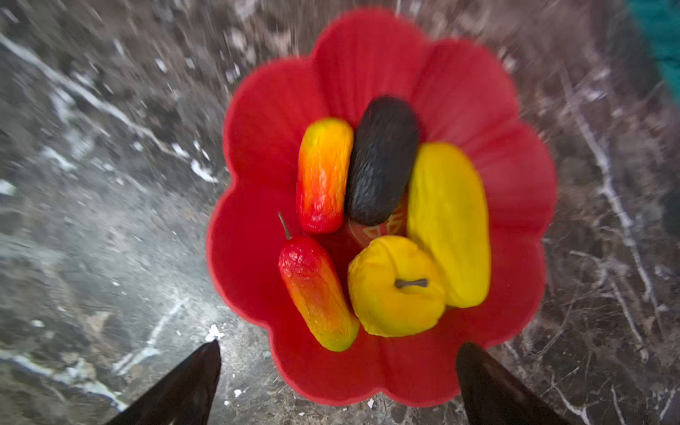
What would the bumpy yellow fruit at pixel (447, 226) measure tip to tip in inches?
4.4 inches
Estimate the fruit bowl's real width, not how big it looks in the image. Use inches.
9.1 inches
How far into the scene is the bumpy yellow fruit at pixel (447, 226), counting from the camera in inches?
6.7 inches
